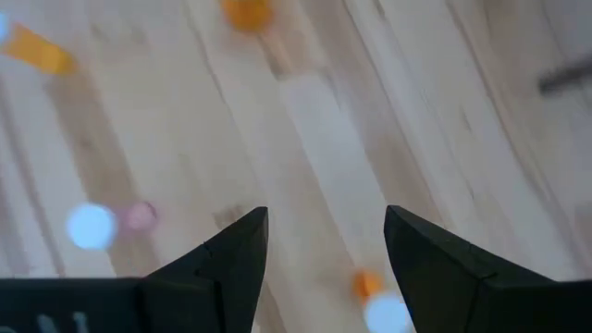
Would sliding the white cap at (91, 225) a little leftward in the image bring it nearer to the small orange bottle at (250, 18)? no
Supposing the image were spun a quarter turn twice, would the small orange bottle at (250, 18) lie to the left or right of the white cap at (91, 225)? left
